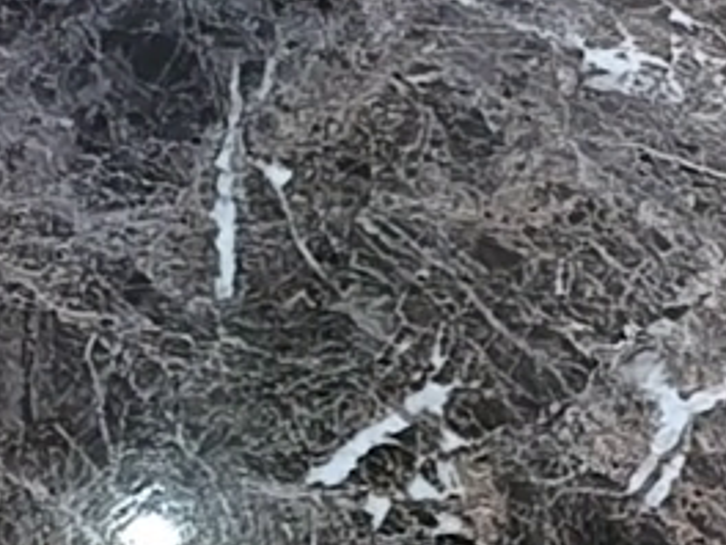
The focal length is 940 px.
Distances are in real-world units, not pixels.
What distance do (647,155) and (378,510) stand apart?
12.8 cm

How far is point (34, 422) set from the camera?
215 mm

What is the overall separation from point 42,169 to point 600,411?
0.548 ft

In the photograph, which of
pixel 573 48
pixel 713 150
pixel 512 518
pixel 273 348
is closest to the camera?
pixel 512 518

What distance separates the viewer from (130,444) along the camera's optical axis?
0.693ft

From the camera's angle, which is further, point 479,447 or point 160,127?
point 160,127

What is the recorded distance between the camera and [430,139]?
0.263 metres

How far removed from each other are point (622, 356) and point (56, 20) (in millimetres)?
211

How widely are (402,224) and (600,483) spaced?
0.085 m

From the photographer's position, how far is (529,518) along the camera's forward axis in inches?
7.83

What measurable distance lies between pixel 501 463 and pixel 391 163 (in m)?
0.092

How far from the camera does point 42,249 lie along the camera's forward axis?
244 millimetres

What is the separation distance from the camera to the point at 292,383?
22.0 cm

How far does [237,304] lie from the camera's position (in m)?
0.233

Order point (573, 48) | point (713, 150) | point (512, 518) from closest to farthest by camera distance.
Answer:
point (512, 518)
point (713, 150)
point (573, 48)

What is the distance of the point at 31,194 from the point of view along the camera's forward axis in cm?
25.6

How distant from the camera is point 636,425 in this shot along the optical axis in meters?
0.211

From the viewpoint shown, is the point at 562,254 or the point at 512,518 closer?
the point at 512,518

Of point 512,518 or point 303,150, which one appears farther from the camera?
point 303,150

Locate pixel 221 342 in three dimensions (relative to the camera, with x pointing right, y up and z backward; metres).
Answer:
(-0.034, -0.017, -0.226)

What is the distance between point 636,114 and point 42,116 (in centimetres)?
17.8

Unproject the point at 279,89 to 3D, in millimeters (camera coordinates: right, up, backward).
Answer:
(-25, 54, -275)

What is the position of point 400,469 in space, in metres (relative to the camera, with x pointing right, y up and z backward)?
(0.008, -0.044, -0.206)
